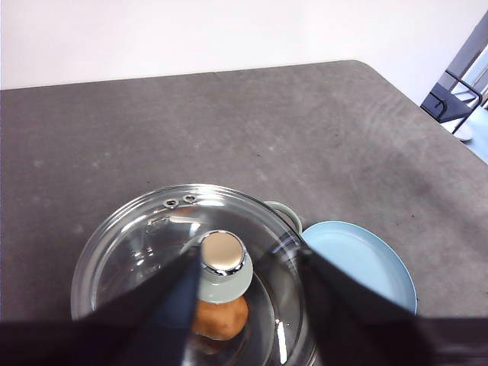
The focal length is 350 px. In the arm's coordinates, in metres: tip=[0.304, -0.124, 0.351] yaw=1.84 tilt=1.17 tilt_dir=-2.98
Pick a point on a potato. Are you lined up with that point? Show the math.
Potato: pixel (219, 318)
Where the gripper would land, going straight down: below the image
Gap right in the image ≈ 0.022 m
Gap up in the image ≈ 0.079 m
Image right, in the arm's axes = (cos(yaw), sin(yaw)) = (cos(1.84), sin(1.84)) = (-0.266, 0.964)
Image up, in the arm's axes = (-sin(yaw), cos(yaw)) = (-0.964, -0.266)
Move = gap right × image right + gap up × image up = 0.022 × (-0.266, 0.964) + 0.079 × (-0.964, -0.266) = (-0.082, 0.000) m
Goal = tip + move = (0.304, -0.124) + (-0.082, 0.000) = (0.222, -0.124) m
Distance to move = √((-0.082)² + 0.000²) = 0.082 m
Lined up (within 0.02 m)? 0.082 ≥ 0.02, so no
